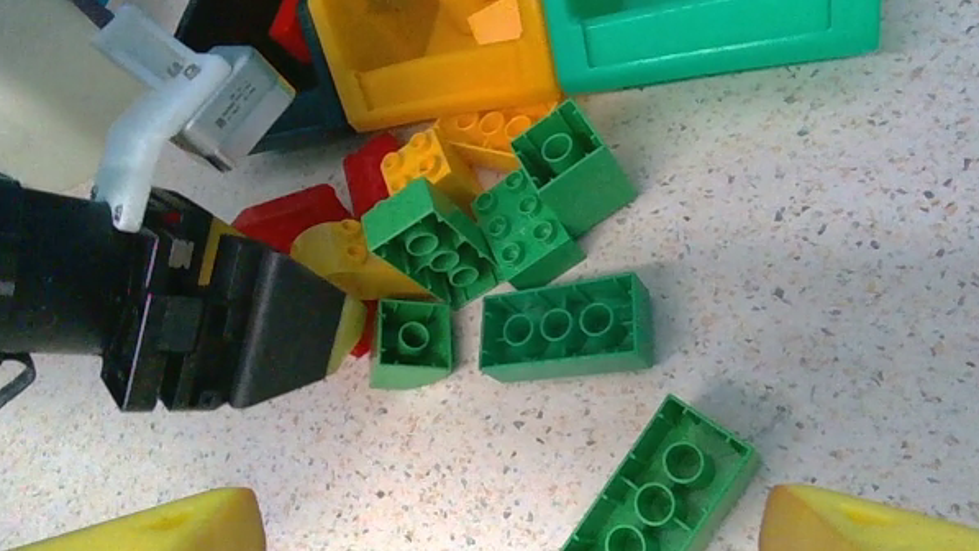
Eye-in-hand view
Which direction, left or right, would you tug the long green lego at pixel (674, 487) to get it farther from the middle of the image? right
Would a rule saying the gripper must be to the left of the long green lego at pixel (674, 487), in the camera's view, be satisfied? yes
